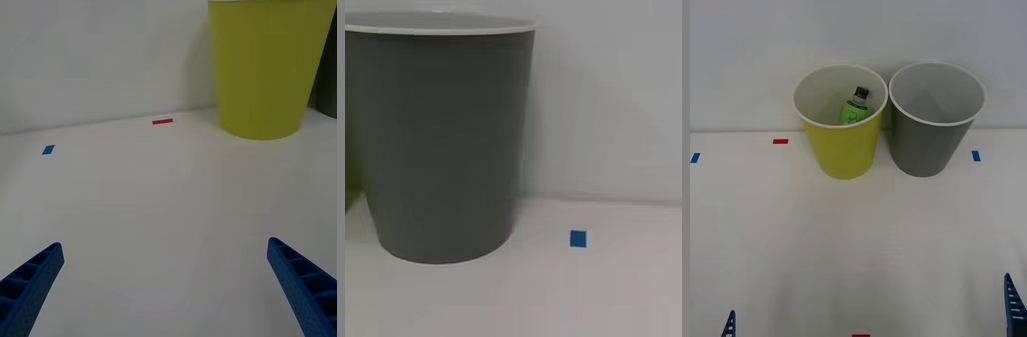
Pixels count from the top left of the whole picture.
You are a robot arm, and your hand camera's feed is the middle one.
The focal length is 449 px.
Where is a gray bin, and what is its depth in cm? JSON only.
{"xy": [439, 138], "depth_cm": 39.1}
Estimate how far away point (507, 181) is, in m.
0.47
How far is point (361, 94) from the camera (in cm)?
37.2
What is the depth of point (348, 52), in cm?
35.3
